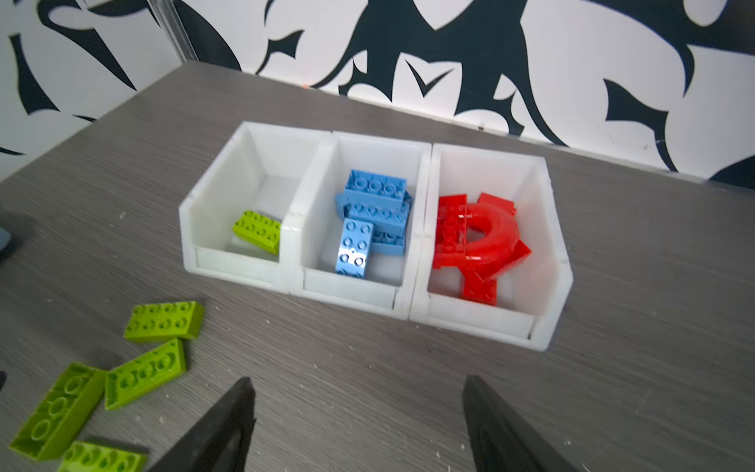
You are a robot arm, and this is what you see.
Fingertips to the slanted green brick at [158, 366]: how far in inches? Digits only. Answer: 10.1
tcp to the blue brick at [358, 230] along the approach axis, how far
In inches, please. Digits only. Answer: 7.6
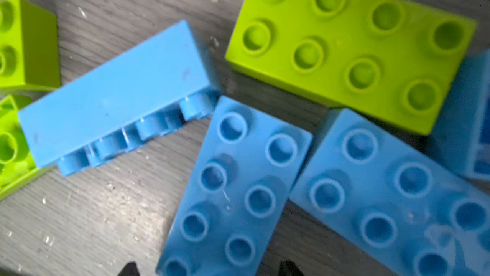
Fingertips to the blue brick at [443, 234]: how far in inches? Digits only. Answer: 2.9
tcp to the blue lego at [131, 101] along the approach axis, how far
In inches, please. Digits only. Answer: 0.5
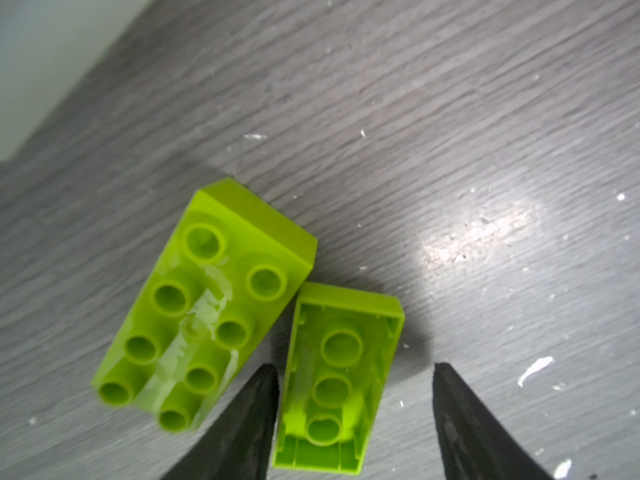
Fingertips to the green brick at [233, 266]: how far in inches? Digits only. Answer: 2.3
